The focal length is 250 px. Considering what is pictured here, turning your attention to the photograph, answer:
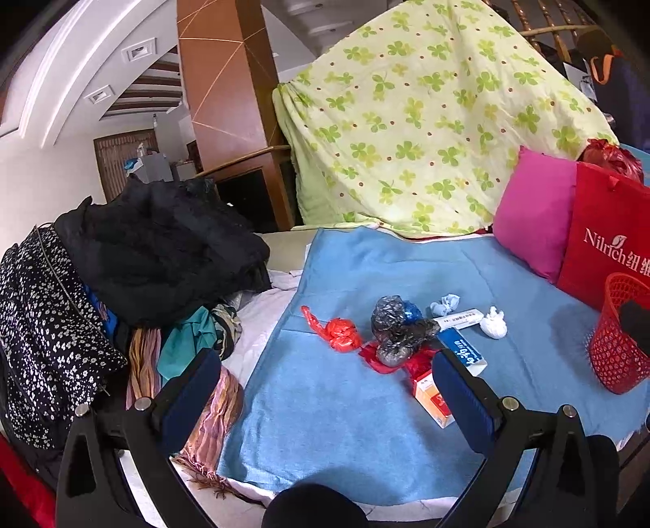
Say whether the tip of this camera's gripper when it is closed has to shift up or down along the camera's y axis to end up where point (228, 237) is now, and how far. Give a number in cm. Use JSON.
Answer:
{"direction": "up", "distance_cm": 14.1}

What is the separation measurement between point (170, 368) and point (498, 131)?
126.2cm

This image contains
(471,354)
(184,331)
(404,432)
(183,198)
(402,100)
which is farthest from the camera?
(402,100)

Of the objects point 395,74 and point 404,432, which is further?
point 395,74

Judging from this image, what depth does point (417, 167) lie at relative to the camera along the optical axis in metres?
0.98

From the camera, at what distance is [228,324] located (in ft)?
1.93

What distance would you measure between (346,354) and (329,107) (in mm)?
1064

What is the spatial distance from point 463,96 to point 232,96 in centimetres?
103.7

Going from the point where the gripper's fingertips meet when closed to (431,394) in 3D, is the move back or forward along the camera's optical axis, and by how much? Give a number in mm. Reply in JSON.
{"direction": "forward", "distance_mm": 181}

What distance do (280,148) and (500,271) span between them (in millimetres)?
983

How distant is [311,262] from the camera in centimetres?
79.8

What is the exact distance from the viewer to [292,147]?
1.08m

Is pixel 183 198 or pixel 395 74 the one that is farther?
pixel 395 74

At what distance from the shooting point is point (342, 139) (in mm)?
1003

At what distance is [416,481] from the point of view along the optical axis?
0.773 ft

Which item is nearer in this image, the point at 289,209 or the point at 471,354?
the point at 471,354

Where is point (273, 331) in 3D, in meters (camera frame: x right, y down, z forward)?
(-0.120, 0.125, 0.575)

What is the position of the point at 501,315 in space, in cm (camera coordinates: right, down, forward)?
(34.7, 7.2, 39.5)

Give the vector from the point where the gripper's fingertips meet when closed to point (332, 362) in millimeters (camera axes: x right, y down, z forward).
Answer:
(15, 126, 332)

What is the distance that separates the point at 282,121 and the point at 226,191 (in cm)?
43.7

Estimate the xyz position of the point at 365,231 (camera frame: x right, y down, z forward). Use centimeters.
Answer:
(14.1, -16.0, 83.3)

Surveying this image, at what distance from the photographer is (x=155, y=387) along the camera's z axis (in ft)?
1.26

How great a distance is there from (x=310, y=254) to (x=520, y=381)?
69.0cm

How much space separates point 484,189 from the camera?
88.0cm

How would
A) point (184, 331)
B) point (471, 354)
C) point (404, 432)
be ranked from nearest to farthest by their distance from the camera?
point (404, 432) < point (471, 354) < point (184, 331)

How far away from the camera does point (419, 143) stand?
943 mm

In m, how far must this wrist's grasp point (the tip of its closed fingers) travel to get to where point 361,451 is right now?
0.28
